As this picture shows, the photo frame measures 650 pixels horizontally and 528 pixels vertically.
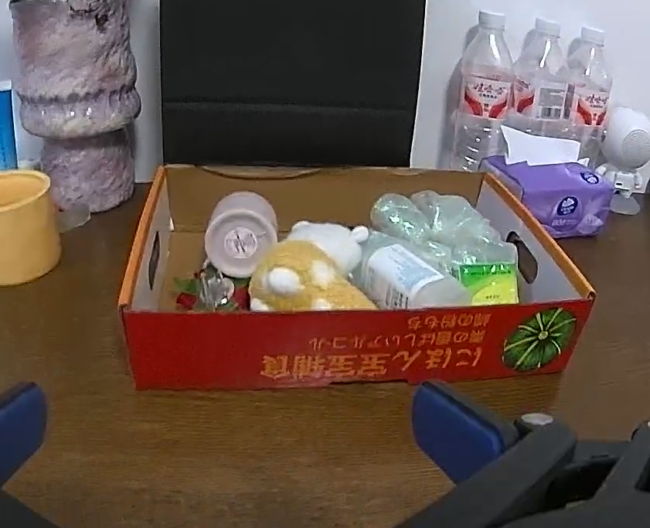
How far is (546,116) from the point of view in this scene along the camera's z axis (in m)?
0.660

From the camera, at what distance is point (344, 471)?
1.109 ft

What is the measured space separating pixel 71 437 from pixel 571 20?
723mm

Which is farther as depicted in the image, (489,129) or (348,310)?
(489,129)

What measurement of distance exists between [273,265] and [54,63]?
1.028 ft

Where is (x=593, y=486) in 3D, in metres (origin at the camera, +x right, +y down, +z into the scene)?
(0.048, 0.039, 0.088)

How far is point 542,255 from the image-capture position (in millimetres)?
466

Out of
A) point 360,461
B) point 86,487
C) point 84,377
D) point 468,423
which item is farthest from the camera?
point 84,377

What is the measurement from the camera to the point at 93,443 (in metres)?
0.333

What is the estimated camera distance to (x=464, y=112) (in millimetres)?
658

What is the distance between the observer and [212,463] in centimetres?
33.3

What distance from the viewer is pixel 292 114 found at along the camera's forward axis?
1.827ft

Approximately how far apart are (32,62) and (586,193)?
60.3cm

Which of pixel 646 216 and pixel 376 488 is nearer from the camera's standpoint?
pixel 376 488

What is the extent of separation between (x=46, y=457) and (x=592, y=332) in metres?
0.448

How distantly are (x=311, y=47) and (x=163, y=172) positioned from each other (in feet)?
0.610

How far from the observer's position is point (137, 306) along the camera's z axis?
1.237 feet

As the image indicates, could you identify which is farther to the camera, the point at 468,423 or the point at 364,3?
the point at 364,3

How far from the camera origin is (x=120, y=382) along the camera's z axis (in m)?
0.384

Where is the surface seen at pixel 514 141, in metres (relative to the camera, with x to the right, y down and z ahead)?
(0.220, -0.137, 0.626)

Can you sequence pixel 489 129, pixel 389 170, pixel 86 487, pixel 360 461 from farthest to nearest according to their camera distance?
1. pixel 489 129
2. pixel 389 170
3. pixel 360 461
4. pixel 86 487

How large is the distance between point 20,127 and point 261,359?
43.2cm

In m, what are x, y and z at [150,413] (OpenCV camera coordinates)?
(-0.114, 0.100, 0.363)
